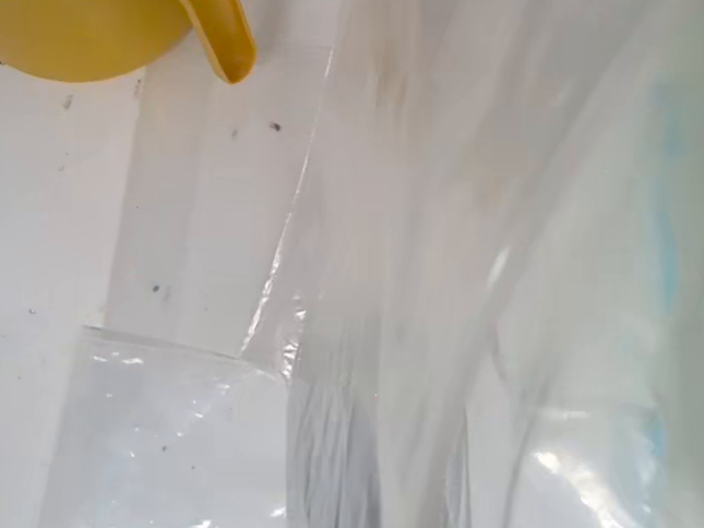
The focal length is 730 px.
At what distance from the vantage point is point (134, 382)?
1.313 ft

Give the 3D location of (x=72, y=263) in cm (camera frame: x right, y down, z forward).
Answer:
(-15.2, -0.1, 41.2)

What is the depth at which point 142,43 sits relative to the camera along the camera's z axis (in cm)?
40.4

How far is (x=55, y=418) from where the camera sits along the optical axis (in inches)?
15.59

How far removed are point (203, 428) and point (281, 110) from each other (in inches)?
6.82

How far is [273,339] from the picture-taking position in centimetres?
40.6

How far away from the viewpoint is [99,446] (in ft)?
1.291

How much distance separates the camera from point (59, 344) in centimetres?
40.4

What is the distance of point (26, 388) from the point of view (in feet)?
1.309

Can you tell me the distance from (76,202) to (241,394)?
13.8 cm

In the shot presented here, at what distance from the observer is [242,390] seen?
1.314ft

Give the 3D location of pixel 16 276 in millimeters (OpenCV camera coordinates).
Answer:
(-181, 5, 411)

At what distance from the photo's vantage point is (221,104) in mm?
433

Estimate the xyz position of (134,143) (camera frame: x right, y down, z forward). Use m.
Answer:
(-0.124, -0.066, 0.427)
